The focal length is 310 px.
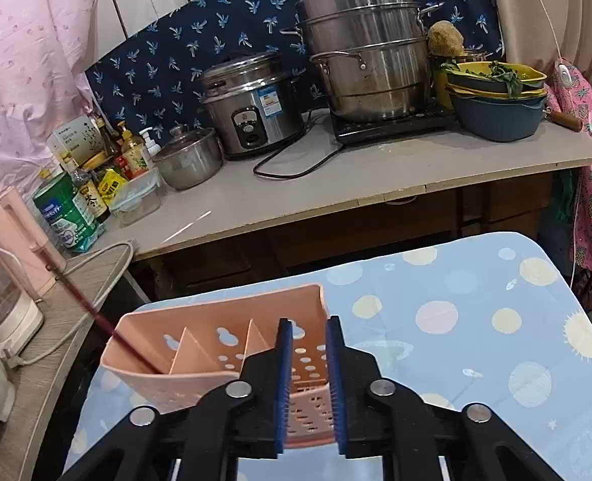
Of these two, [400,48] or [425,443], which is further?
[400,48]

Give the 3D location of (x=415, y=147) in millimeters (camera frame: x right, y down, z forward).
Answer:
(248, -196, 601)

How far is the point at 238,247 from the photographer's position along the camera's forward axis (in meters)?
0.72

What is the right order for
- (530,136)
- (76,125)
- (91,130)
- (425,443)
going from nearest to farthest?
1. (425,443)
2. (530,136)
3. (76,125)
4. (91,130)

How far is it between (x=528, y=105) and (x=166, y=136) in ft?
3.82

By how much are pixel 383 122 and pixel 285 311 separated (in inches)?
21.85

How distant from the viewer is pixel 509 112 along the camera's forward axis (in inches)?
18.38

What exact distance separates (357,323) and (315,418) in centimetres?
14.7

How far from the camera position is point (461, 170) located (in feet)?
1.58

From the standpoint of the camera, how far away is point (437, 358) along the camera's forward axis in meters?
0.27

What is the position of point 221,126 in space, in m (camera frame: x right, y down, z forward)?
(-0.195, -0.297, 0.766)

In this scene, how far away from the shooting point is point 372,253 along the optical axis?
0.71 metres

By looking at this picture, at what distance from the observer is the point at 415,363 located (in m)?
0.28

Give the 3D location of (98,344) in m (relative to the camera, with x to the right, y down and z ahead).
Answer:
(-0.358, 0.182, 0.460)

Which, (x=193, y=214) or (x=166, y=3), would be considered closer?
(x=193, y=214)

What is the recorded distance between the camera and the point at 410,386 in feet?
0.86

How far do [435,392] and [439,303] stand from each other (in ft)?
0.37

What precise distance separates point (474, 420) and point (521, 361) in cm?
25.8

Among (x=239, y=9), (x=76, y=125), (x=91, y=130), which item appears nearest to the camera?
(x=239, y=9)

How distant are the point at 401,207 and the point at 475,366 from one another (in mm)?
423

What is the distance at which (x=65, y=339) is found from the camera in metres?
0.38

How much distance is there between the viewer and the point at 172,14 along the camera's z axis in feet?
2.54

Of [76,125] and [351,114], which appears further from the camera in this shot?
[76,125]
